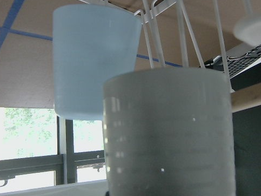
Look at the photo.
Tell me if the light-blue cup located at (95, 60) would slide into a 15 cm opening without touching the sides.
Yes.
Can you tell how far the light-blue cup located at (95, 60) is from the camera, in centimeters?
18.1 cm.
